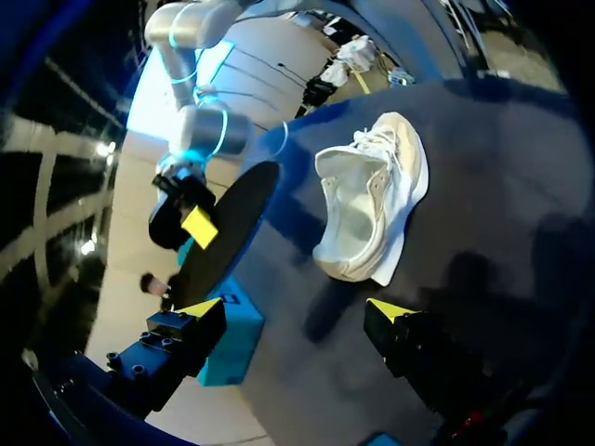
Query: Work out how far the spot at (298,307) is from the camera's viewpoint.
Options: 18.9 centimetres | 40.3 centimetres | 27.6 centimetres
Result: 40.3 centimetres
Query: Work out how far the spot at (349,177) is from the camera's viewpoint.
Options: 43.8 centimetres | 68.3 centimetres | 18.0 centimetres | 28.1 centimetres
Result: 28.1 centimetres
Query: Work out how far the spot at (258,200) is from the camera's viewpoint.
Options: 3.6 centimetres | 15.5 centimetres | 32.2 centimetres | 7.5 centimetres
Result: 15.5 centimetres
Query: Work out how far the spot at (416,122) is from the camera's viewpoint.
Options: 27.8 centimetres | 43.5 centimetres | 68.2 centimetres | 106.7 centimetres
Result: 27.8 centimetres
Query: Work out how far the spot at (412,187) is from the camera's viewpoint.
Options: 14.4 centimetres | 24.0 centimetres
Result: 24.0 centimetres
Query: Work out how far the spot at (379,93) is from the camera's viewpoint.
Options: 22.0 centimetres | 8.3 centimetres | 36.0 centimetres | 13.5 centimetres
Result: 36.0 centimetres
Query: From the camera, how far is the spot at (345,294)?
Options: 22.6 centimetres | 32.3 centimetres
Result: 32.3 centimetres
